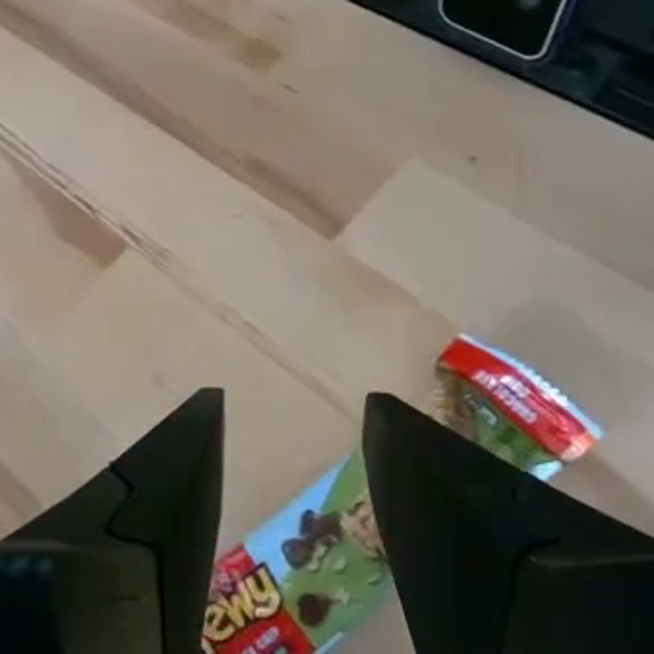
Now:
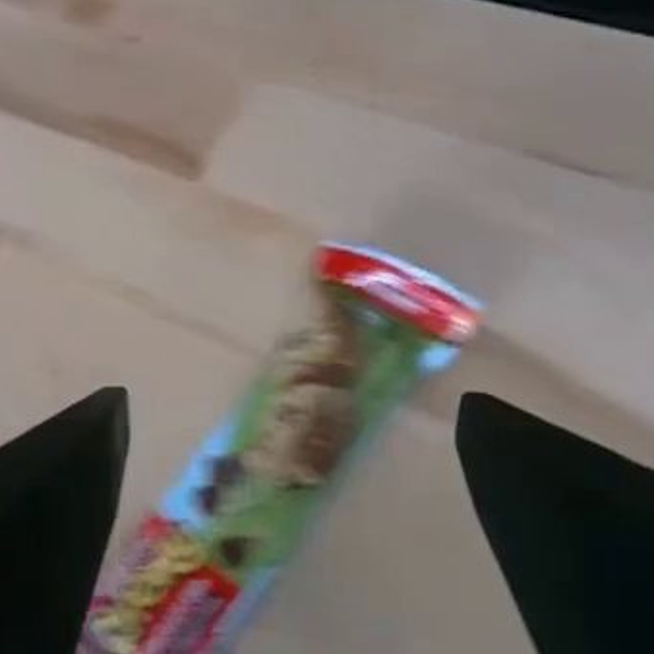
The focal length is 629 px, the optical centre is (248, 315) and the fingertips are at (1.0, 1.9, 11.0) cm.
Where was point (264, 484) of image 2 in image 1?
[355, 549]
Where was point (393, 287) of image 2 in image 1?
[520, 395]
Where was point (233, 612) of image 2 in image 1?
out of view
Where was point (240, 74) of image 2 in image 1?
[392, 151]
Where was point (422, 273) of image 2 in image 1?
[547, 388]
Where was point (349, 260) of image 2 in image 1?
[480, 358]
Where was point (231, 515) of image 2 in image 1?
[315, 572]
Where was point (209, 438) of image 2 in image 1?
[306, 491]
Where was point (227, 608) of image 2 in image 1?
out of view
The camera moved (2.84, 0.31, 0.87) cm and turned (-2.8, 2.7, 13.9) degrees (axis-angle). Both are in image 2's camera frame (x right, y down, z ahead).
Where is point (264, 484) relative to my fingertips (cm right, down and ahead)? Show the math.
Match in image 1: (355, 549)
Lens distortion: small
With the camera's turn undone = (355, 549) rotated by (2.8, -2.7, -13.9) degrees = (372, 485)
Disparity in x = 372 − 264 = 108 px
Pixels from centre = 372 − 248 = 124 px
Depth = (focal length × move right − pixels from centre × move ahead) / disparity = (629 × 2.84 − 124 × 0.87) / 108 = (1786.36 − 107.88) / 108 = 1678.48 / 108 = 15.5 cm
Right of the camera = (x − centre x) × depth / focal length = (264 − 248) × 15.5 / 629 = 0.4 cm
Down from the camera = (y − centre y) × depth / focal length = (484 − 315) × 15.5 / 629 = 4.2 cm
From the fingertips = (right, down, depth) − fingertips = (0.4, 4.2, 15.5) − (1.0, 1.9, 11.0) = (-0.6, 2.3, 4.5) cm
Would closing now pinch that exact spot? no
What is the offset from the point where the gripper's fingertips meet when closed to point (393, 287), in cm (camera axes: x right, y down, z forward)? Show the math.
Match in image 1: (520, 395)
Lens distortion: small
With the camera's turn undone = (520, 395) rotated by (2.8, -2.7, -13.9) degrees = (492, 300)
Disparity in x = 492 − 393 = 99 px
Pixels from centre = 492 − 248 = 244 px
Depth = (focal length × move right − pixels from centre × move ahead) / disparity = (629 × 2.84 − 244 × 0.87) / 99 = (1786.36 − 212.28) / 99 = 1574.08 / 99 = 15.9 cm
Right of the camera = (x − centre x) × depth / focal length = (393 − 248) × 15.9 / 629 = 3.7 cm
Down from the camera = (y − centre y) × depth / focal length = (287 − 315) × 15.9 / 629 = -0.7 cm
From the fingertips = (right, down, depth) − fingertips = (3.7, -0.7, 15.9) − (1.0, 1.9, 11.0) = (2.7, -2.6, 4.9) cm
Would closing now pinch that exact spot? no
